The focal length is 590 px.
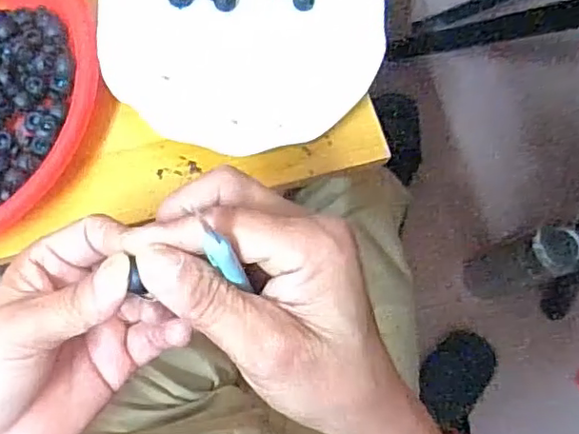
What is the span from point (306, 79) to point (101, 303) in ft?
0.757

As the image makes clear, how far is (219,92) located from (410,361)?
28.6 cm

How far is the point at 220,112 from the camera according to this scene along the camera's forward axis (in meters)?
0.392

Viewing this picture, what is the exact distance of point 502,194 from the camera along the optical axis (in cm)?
89.4

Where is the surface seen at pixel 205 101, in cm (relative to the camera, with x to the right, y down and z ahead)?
(-5.7, -7.6, 39.3)

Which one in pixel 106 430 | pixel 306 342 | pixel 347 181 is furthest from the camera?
pixel 347 181

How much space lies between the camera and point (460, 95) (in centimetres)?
96.8

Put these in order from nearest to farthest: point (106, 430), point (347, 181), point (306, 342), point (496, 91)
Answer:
1. point (306, 342)
2. point (106, 430)
3. point (347, 181)
4. point (496, 91)

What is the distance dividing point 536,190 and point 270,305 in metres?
0.686

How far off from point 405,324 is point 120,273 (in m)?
0.353

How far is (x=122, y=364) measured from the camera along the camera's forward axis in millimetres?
286

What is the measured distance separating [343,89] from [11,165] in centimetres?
21.8

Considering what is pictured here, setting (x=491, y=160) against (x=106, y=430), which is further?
(x=491, y=160)

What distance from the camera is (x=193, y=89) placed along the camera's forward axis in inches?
15.51

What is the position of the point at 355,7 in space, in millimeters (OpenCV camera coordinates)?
(41, -140, 420)

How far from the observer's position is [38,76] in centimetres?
37.0

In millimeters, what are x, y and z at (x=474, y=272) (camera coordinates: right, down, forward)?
(271, 86, 940)

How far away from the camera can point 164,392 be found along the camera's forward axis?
0.414 metres

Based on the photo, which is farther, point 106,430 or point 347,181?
point 347,181

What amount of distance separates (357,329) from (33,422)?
0.157 meters

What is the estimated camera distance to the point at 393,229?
613mm

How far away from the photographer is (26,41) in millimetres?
378

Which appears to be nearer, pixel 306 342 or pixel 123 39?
pixel 306 342
